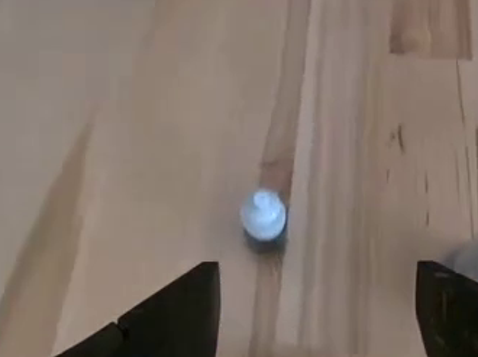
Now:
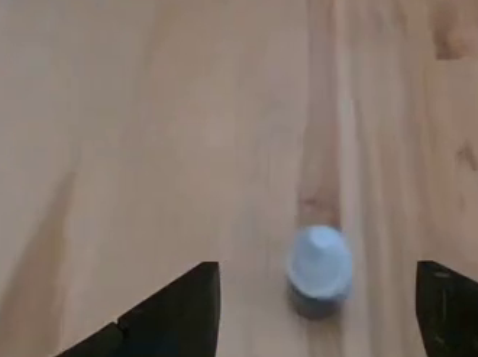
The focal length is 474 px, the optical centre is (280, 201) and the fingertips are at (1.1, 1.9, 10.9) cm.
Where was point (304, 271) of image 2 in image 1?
[253, 220]
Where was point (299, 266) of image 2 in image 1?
[250, 217]
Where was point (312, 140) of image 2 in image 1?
[277, 117]
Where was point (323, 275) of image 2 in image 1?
[268, 223]
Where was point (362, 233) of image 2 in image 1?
[307, 192]
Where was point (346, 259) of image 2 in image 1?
[289, 211]
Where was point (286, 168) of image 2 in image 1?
[254, 136]
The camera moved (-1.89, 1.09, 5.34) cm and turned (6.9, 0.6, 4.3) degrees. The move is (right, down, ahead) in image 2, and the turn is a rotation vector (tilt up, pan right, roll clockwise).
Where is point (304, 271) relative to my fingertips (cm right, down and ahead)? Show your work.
Same point in image 1: (253, 220)
Lens distortion: small
Without the rotation = (253, 220) rotated by (-6.9, -0.6, -4.3) degrees = (251, 280)
Disparity in x = 251 - 304 = -53 px
Pixels from centre = 251 - 280 = -29 px
Depth = (focal length * move right - pixels from centre * move ahead) / disparity = (474 * (-1.89) - (-29) * 5.34) / (-53) = (-895.86 - (-154.86)) / (-53) = -741 / (-53) = 14.0 cm
Right of the camera = (x - centre x) * depth / focal length = (304 - 280) * 14.0 / 474 = 0.7 cm
Down from the camera = (y - centre y) * depth / focal length = (271 - 201) * 14.0 / 474 = 2.1 cm
From the fingertips = (right, down, depth) - fingertips = (0.7, 2.1, 14.0) - (1.1, 1.9, 10.9) = (-0.4, 0.2, 3.1) cm
Would closing now pinch that exact spot? no
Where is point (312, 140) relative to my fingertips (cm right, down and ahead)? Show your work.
Same point in image 1: (277, 117)
Lens distortion: small
Without the rotation = (277, 117) rotated by (-6.9, -0.6, -4.3) degrees = (268, 175)
Disparity in x = 268 - 312 = -44 px
Pixels from centre = 268 - 280 = -12 px
Depth = (focal length * move right - pixels from centre * move ahead) / disparity = (474 * (-1.89) - (-12) * 5.34) / (-44) = (-895.86 - (-64.08)) / (-44) = -831.78 / (-44) = 18.9 cm
Right of the camera = (x - centre x) * depth / focal length = (312 - 280) * 18.9 / 474 = 1.3 cm
Down from the camera = (y - centre y) * depth / focal length = (140 - 201) * 18.9 / 474 = -2.4 cm
From the fingertips = (right, down, depth) - fingertips = (1.3, -2.4, 18.9) - (1.1, 1.9, 10.9) = (0.2, -4.3, 8.0) cm
Would closing now pinch that exact spot? no
